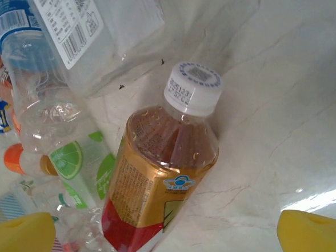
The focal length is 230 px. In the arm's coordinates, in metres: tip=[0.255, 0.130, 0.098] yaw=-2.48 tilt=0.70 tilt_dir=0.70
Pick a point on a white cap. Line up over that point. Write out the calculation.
White cap: at (193, 86)
Going straight down, the gripper lands at: (247, 142)
Error right in the image ≈ -0.016 m
Error up in the image ≈ 0.046 m
Image right, in the arm's axes = (cos(yaw), sin(yaw)) = (cos(-2.48), sin(-2.48)) = (-0.789, -0.614)
Image up, in the arm's axes = (-sin(yaw), cos(yaw)) = (0.614, -0.789)
Move = error right * image right + error up * image up = -0.016 * (-0.789, -0.614) + 0.046 * (0.614, -0.789) = (0.041, -0.026) m
Goal = tip + move = (0.255, 0.130) + (0.041, -0.026) = (0.296, 0.104) m
Length of the move = sqrt(0.041^2 + (-0.026)^2) = 0.049 m
Lined up before the move (within 0.02 m)? 0.049 >= 0.02, so no
